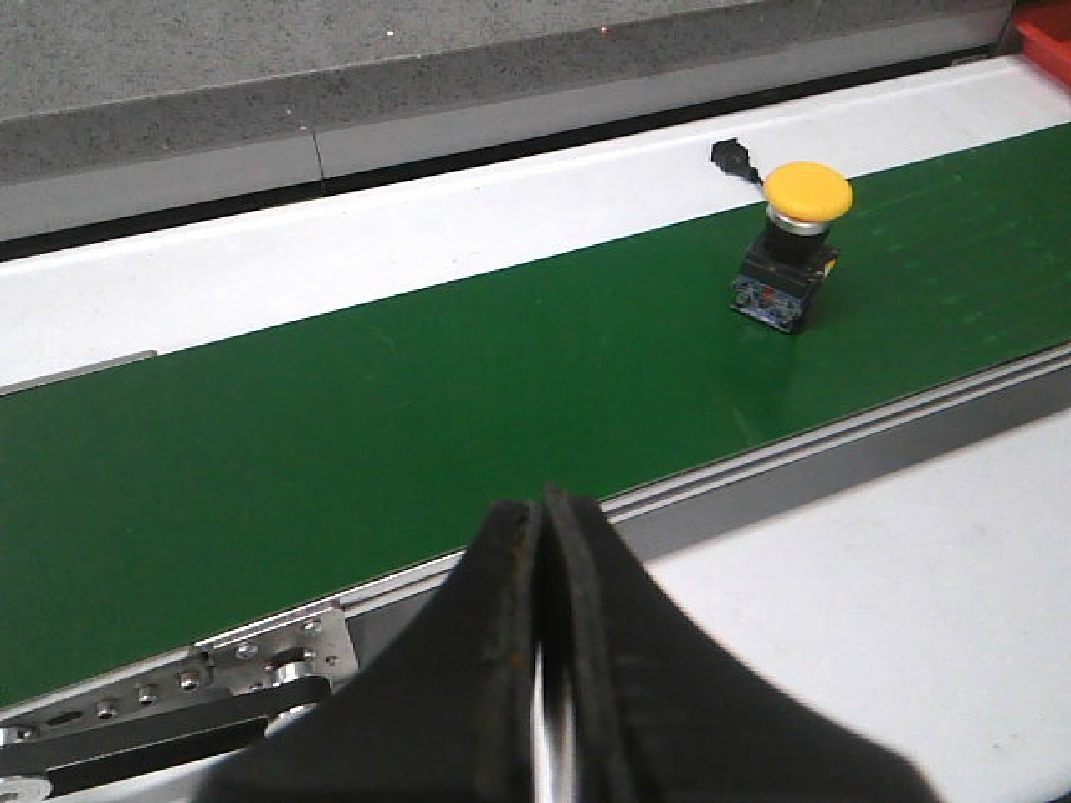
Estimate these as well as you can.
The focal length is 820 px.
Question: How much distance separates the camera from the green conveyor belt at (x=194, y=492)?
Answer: about 34.4 cm

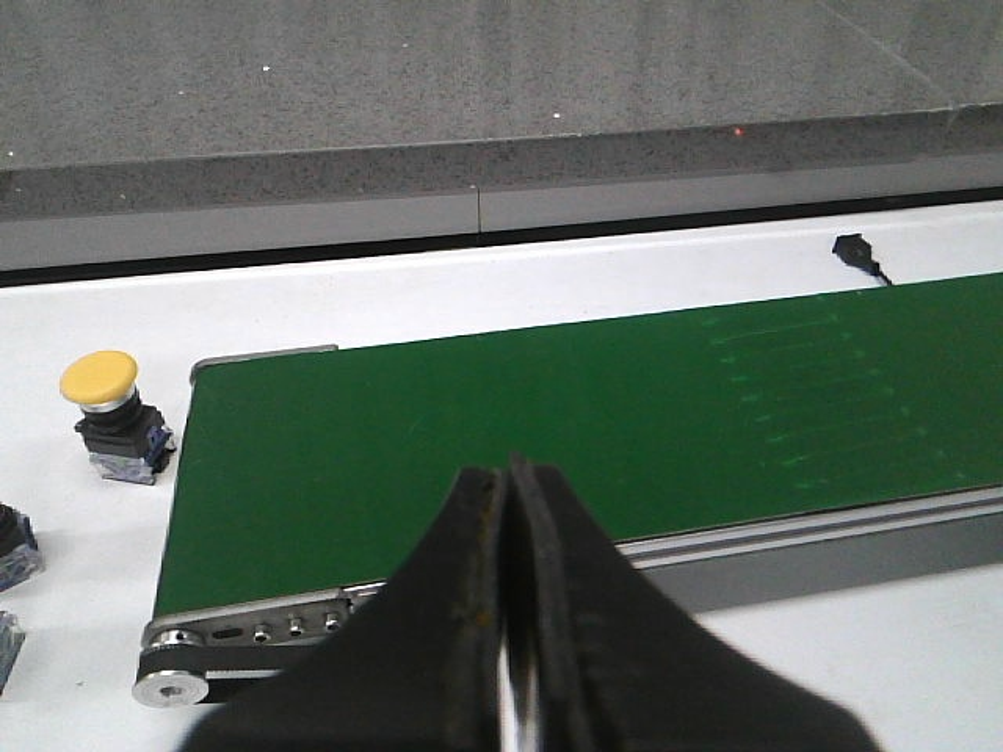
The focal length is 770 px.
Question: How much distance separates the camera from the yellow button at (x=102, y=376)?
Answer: about 40.9 cm

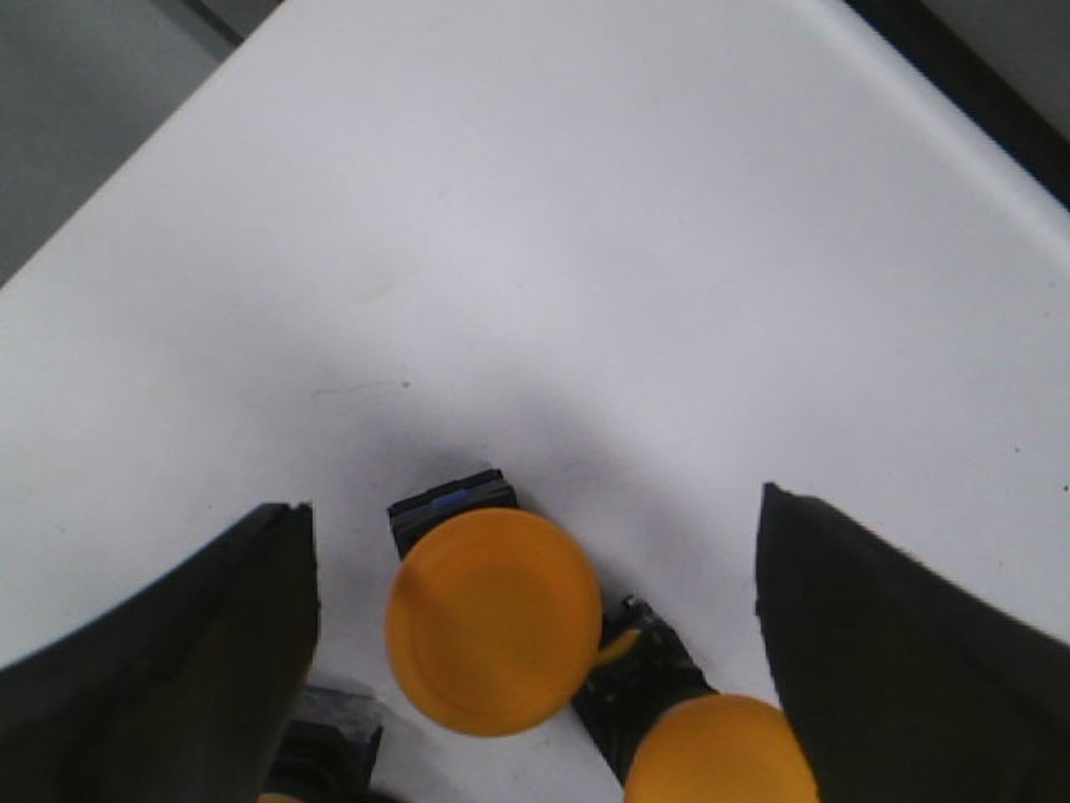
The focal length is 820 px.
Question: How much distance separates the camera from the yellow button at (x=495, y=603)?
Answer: about 14.5 cm

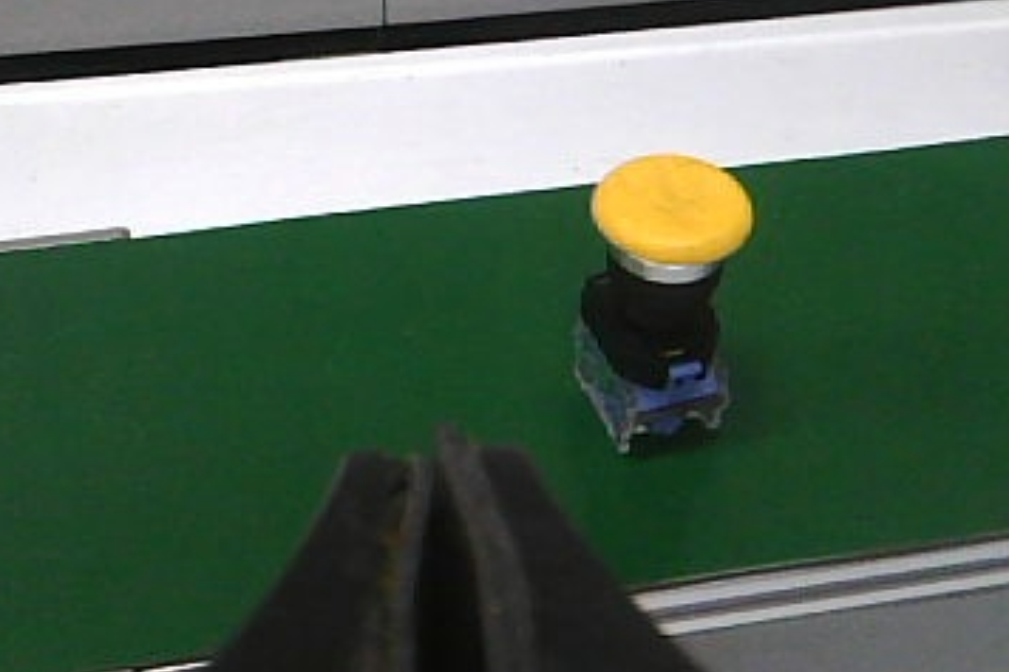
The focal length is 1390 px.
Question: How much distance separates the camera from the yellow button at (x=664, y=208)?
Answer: about 32.7 cm

